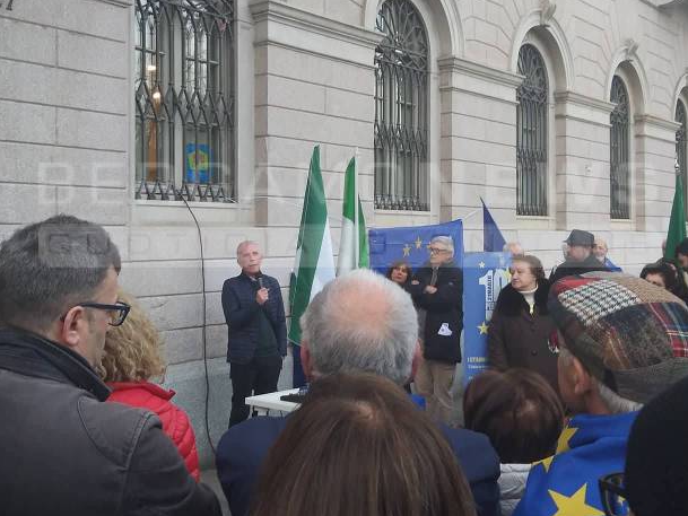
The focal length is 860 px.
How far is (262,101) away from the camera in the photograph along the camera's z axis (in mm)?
8348

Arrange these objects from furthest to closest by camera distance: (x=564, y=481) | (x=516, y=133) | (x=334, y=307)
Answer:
1. (x=516, y=133)
2. (x=334, y=307)
3. (x=564, y=481)

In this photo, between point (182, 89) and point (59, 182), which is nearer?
point (59, 182)

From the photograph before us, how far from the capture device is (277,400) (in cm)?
507

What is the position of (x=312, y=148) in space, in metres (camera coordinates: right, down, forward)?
(-0.32, -1.13, 8.79)

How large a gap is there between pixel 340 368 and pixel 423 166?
28.8 ft

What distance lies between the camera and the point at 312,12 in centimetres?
867

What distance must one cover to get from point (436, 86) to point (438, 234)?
3.54 metres

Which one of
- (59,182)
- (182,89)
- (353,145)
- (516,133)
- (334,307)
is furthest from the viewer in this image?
(516,133)

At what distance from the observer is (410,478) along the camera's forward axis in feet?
4.84

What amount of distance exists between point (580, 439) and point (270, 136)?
22.3 feet

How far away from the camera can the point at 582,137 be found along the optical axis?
45.4 ft

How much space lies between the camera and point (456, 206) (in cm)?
1090

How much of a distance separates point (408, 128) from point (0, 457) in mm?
9171

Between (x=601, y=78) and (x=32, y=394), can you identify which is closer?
(x=32, y=394)

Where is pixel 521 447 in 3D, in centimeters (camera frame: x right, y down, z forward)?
(56, 60, 275)

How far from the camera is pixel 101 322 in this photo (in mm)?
2144

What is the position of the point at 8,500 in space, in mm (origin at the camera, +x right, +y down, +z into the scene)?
(-674, 487, 1749)

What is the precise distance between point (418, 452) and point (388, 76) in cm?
912

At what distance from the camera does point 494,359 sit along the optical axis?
689cm

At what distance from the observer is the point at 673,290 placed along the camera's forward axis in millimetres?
7457

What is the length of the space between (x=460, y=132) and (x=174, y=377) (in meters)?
5.26

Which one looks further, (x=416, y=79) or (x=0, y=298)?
(x=416, y=79)
